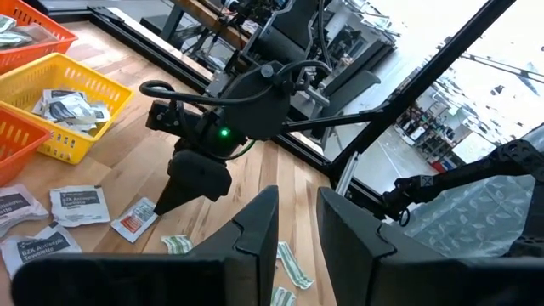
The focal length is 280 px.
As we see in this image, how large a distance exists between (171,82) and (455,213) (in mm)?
2391

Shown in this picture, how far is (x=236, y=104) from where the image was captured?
26.0cm

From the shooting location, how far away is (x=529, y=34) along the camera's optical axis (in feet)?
11.578

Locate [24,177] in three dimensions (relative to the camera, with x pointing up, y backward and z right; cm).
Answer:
(-2.4, -29.2, -26.8)

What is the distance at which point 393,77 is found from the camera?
4.458m

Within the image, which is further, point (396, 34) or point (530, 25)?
point (396, 34)

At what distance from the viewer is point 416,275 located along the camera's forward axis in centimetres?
4.5

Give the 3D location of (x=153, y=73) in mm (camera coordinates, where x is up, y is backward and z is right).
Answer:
(190, -638, -280)

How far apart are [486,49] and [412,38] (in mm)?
1024

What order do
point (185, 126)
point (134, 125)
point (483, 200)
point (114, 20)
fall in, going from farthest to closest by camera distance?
point (483, 200) > point (114, 20) > point (134, 125) > point (185, 126)

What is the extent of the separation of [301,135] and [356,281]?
85.2cm

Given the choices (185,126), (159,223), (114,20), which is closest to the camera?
(185,126)

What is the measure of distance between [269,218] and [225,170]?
216mm

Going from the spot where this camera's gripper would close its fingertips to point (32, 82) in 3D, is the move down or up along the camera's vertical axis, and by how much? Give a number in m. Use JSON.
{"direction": "up", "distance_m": 0.114}

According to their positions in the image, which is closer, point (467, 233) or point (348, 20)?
point (467, 233)

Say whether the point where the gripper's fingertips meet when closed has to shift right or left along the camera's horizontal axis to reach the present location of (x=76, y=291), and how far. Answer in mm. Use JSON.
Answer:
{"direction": "left", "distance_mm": 36}

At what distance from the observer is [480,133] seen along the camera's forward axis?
4.299 meters

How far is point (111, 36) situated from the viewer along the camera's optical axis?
0.642 meters

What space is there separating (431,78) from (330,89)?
1.999m

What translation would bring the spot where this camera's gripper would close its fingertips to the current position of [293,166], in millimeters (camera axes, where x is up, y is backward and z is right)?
(-10, -622, 43)

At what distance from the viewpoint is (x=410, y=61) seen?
435.3cm

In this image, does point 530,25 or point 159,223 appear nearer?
point 159,223

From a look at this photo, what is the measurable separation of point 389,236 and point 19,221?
0.334m

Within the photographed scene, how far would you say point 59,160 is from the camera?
0.332 meters

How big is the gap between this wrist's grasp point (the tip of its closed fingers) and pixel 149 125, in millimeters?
258

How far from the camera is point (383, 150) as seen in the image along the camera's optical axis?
15.581 ft

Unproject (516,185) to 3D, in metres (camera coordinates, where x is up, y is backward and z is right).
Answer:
(-0.216, -1.924, 1.715)
